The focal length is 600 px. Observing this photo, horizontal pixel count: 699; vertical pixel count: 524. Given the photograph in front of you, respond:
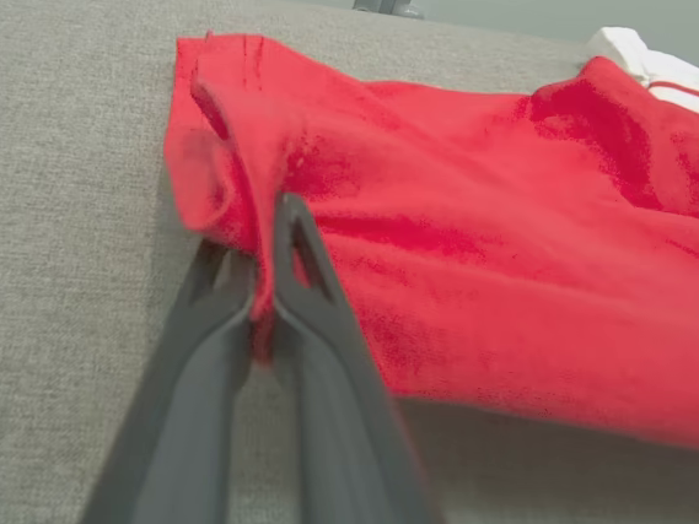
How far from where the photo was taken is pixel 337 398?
0.072 m

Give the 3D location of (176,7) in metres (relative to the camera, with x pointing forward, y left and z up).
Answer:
(0.295, 0.090, 0.135)

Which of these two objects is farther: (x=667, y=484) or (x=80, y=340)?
(x=667, y=484)

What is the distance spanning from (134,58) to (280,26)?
0.096 metres

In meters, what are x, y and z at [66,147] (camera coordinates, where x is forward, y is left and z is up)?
(0.197, 0.100, 0.040)

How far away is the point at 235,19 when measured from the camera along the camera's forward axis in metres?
0.301

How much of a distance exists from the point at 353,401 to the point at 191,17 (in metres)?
0.273

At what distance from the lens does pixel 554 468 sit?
175 mm

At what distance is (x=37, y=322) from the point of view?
15.4 centimetres

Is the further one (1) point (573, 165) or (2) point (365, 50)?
(2) point (365, 50)

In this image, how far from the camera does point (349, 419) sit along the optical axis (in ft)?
0.230

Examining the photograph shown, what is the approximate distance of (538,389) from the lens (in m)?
0.147

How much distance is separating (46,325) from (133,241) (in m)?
0.038

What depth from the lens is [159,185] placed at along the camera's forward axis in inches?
7.77

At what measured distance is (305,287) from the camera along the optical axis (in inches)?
3.43

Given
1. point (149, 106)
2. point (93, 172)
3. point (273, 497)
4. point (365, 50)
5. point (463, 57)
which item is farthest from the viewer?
point (463, 57)

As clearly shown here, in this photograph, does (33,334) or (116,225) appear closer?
(33,334)

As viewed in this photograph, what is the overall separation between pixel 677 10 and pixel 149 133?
757 mm

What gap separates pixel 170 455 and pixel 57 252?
5.07 inches

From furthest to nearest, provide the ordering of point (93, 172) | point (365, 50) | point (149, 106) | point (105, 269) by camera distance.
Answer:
point (365, 50), point (149, 106), point (93, 172), point (105, 269)

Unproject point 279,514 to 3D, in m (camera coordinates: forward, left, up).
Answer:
(0.146, 0.017, -0.058)

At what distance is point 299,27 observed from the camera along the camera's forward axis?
31.6 centimetres

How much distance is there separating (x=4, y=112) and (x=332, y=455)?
0.649ft
